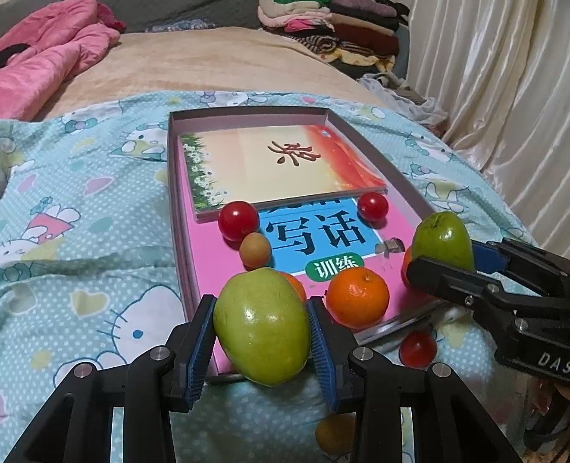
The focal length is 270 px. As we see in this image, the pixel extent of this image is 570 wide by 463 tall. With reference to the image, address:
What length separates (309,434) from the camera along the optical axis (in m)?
0.12

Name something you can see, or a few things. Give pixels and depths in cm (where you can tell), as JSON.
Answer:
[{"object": "pink duvet", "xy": [45, 59]}, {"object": "small orange fruit", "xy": [335, 432], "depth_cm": 11.9}, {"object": "green fruit", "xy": [262, 324], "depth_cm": 9.1}, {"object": "small tan fruit", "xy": [255, 250], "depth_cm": 17.9}, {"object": "blue cartoon quilt", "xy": [54, 241], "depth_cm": 15.3}, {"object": "shallow box", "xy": [174, 180], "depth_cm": 21.4}]

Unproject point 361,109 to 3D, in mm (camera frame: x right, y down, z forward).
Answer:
(152, -235, 464)

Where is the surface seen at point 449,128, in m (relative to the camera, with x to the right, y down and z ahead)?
(0.957, -0.587, 1.237)

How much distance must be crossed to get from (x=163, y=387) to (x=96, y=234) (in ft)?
0.50

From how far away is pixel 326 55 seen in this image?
1.30 metres

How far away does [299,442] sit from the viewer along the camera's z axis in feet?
0.39

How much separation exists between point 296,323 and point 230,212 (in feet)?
0.37

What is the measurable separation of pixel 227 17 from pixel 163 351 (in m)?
2.02

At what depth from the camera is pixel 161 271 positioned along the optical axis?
0.17 meters

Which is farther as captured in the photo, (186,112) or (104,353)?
(186,112)

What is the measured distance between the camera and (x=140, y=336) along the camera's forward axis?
141 millimetres

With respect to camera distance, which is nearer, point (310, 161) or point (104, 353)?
point (104, 353)

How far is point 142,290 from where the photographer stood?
6.31 inches

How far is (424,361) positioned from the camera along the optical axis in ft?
0.51

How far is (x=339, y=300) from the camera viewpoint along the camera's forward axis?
158mm

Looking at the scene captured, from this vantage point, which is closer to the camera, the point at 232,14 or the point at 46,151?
the point at 46,151

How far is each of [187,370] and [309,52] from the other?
1.06m
